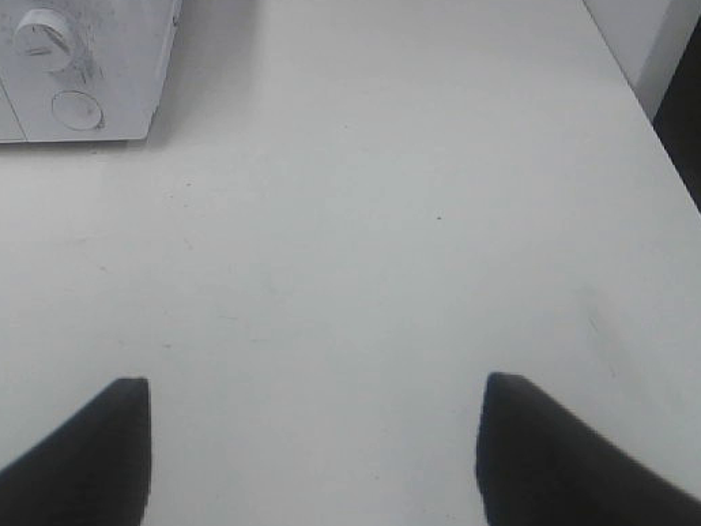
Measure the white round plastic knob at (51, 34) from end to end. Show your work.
Actual span ≈ 3.8 cm
Edges: (29, 62), (65, 18)
Span in pixels = sqrt((65 - 29)^2 + (62 - 18)^2) = 57 px
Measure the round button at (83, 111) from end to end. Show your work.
Actual span ≈ 3.5 cm
Edges: (52, 111), (101, 111)
Span in pixels = 101 - 52 = 49 px
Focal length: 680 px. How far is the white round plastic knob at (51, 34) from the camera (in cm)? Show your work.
Depth = focal length * actual span / span in pixels = 680 * 3.8 / 57 = 45.3 cm
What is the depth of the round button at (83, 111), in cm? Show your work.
Depth = focal length * actual span / span in pixels = 680 * 3.5 / 49 = 48.6 cm
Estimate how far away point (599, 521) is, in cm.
7.8
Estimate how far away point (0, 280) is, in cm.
45.8
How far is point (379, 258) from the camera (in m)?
0.462
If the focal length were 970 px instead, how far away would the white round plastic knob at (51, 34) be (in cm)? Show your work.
Depth = focal length * actual span / span in pixels = 970 * 3.8 / 57 = 64.7 cm
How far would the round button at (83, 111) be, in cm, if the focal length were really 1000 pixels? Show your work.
Depth = focal length * actual span / span in pixels = 1000 * 3.5 / 49 = 71.4 cm
